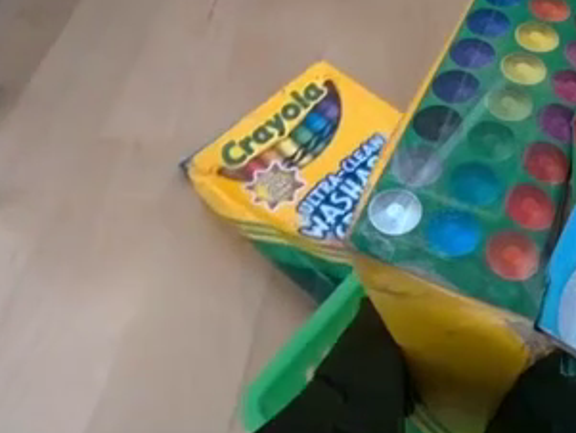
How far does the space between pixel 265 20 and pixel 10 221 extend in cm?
15.8

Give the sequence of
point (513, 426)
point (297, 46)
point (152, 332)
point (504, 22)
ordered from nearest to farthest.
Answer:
1. point (513, 426)
2. point (504, 22)
3. point (152, 332)
4. point (297, 46)

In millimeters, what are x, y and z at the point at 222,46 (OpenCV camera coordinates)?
(-32, -87, 328)

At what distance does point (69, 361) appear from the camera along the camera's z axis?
24.4cm

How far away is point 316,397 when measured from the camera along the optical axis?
69 mm

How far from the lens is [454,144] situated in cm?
8.5

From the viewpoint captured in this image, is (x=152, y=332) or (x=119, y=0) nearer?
(x=152, y=332)

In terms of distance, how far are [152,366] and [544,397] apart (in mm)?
189

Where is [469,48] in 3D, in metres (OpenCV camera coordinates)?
(0.029, -0.026, 0.095)

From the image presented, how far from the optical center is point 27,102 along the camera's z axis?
1.078 ft

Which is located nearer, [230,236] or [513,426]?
[513,426]

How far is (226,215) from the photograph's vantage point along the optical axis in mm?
252

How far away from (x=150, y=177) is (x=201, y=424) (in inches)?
4.58

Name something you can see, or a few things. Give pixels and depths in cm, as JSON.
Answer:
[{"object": "paint-set box", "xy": [521, 136], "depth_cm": 8.5}]

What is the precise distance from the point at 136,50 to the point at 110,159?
72 mm

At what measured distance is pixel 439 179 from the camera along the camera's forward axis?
0.271ft

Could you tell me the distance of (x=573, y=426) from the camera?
6.0 cm

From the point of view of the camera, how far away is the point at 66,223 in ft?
0.923
